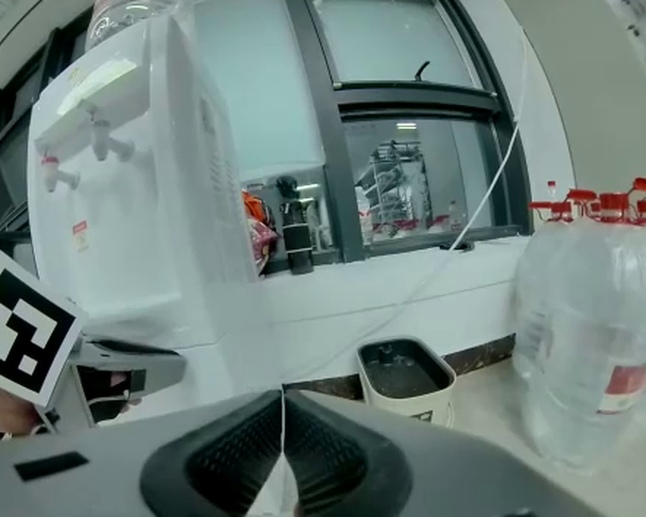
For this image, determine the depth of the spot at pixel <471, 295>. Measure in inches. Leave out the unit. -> 23.2
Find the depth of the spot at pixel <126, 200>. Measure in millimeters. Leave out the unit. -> 205
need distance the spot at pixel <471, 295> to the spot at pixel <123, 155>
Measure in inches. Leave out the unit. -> 32.1
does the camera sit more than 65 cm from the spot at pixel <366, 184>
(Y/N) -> Y
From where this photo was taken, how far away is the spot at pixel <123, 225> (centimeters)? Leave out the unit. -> 20.7
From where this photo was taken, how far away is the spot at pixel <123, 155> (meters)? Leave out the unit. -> 0.201
